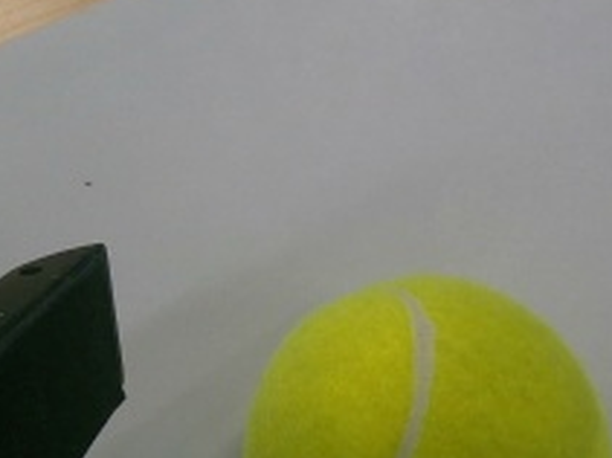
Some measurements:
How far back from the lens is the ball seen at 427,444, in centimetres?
8.9 centimetres

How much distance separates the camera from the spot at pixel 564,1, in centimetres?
23.4 centimetres

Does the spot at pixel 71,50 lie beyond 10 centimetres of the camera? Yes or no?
yes

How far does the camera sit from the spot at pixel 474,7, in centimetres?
22.6 centimetres

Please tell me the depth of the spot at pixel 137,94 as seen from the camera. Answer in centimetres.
18.8 centimetres

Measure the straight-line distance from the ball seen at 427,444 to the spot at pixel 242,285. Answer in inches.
3.3 inches

